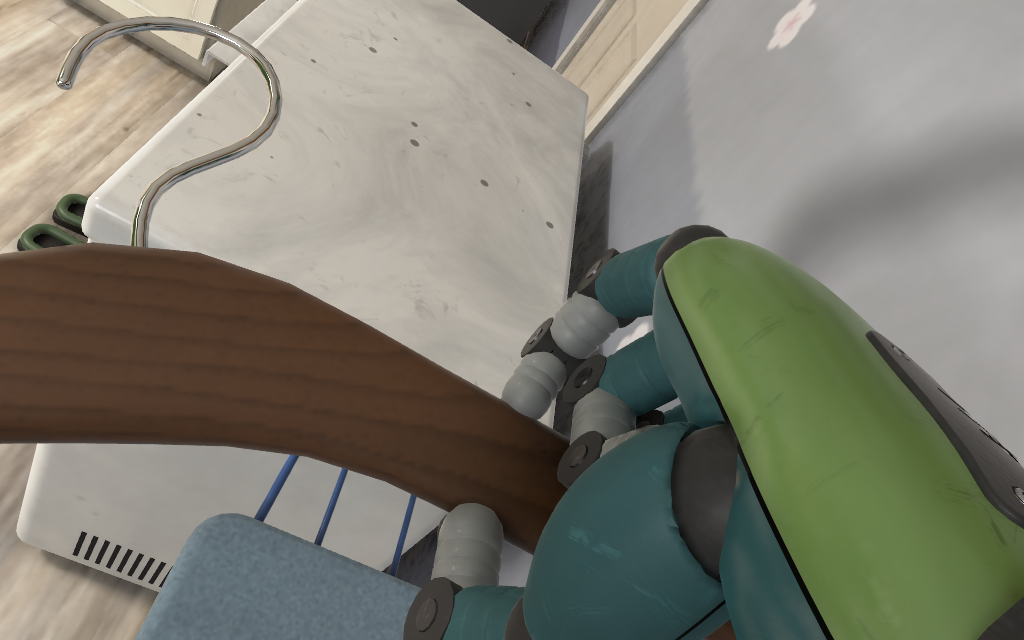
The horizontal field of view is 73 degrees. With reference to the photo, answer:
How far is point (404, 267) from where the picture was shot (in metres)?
0.80

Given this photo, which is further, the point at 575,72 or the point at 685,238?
the point at 575,72

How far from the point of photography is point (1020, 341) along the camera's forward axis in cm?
46.7

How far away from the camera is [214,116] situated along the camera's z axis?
774mm

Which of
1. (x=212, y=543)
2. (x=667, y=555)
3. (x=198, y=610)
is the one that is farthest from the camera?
(x=212, y=543)

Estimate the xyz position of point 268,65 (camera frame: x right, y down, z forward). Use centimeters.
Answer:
(-7.5, -7.8, 21.3)

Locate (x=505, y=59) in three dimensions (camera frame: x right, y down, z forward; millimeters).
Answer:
(-12, -487, 1292)

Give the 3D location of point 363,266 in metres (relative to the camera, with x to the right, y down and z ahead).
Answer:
(-0.164, -0.059, 0.765)

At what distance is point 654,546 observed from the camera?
9.5 centimetres

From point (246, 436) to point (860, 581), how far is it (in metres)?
0.13

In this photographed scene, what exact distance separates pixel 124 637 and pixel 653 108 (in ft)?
4.42

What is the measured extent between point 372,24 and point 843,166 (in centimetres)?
74.0

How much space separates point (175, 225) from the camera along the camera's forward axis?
2.158ft

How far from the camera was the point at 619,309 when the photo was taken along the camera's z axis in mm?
173

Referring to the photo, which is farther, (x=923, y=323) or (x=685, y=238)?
(x=923, y=323)

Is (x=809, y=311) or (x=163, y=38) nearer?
(x=809, y=311)

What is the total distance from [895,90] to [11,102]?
6.165 feet

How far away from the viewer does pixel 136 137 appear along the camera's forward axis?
1812mm

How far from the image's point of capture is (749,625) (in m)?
0.08

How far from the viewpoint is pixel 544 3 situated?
332.6 centimetres

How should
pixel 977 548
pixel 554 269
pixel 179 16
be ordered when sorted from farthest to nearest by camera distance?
pixel 179 16 → pixel 554 269 → pixel 977 548

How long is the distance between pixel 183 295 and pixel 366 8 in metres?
1.08
